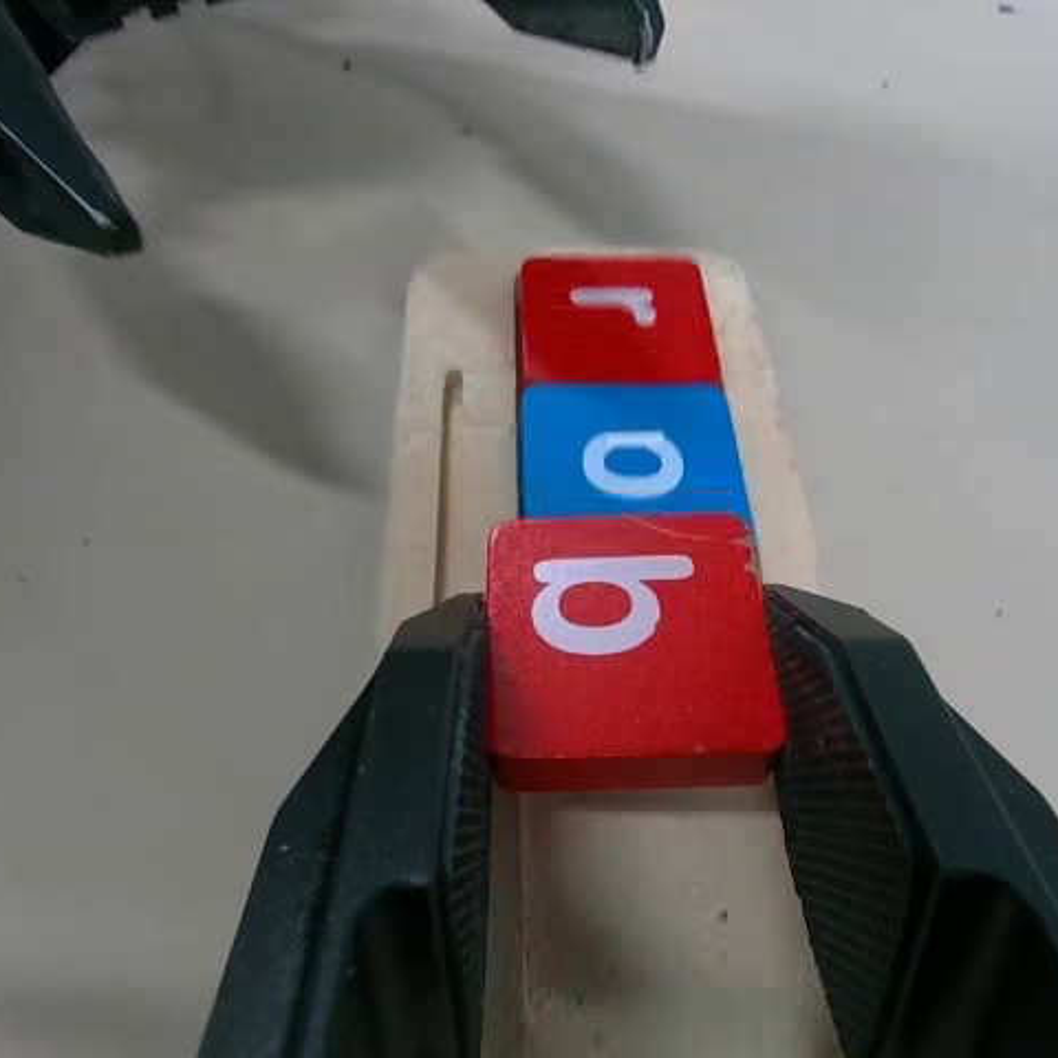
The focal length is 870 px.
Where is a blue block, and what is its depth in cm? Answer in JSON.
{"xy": [607, 450], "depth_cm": 11.8}
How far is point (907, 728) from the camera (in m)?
0.068
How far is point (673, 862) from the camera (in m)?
0.093
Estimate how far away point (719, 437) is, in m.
0.120
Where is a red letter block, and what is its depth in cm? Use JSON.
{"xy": [631, 644], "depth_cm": 8.9}
